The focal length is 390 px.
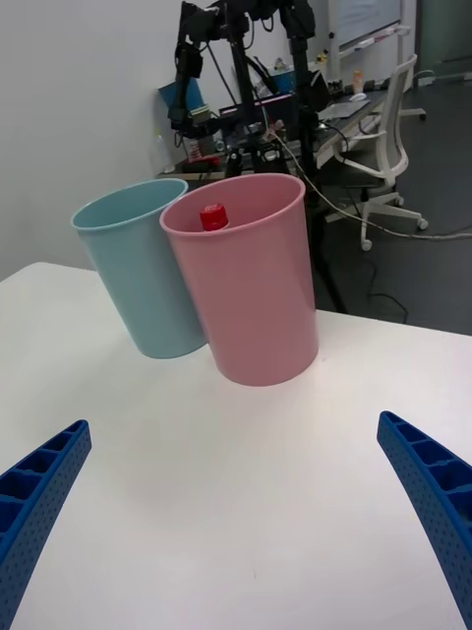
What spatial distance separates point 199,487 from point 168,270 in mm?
267

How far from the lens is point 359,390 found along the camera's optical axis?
458mm

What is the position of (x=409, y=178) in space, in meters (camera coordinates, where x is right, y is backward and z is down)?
(1.407, -3.041, -1.107)

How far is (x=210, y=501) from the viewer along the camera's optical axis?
1.273 feet

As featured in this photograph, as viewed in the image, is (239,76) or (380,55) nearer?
(239,76)

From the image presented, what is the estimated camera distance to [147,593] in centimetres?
33.3

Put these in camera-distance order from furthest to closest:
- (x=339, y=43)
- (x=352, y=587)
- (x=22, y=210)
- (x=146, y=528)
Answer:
1. (x=339, y=43)
2. (x=22, y=210)
3. (x=146, y=528)
4. (x=352, y=587)

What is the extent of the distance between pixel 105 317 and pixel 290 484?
0.49m

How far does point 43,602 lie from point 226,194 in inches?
18.66

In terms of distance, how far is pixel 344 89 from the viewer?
264.1cm

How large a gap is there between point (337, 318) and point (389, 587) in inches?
13.71

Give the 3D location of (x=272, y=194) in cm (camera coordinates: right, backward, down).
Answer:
(5.0, -47.8, -15.3)

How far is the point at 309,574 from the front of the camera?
317mm

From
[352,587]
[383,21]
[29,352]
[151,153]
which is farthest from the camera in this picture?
[383,21]

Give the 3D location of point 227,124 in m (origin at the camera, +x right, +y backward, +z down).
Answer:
(-0.016, -1.235, -0.622)

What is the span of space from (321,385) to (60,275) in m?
0.73

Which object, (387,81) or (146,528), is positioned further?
(387,81)

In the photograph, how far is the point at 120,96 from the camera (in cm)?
175.3

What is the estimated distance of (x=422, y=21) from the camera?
5.27 meters

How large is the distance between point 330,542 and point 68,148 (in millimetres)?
1739

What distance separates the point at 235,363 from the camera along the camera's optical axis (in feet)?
1.60

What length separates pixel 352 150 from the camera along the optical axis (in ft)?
7.89

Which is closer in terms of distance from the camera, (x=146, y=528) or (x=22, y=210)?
(x=146, y=528)
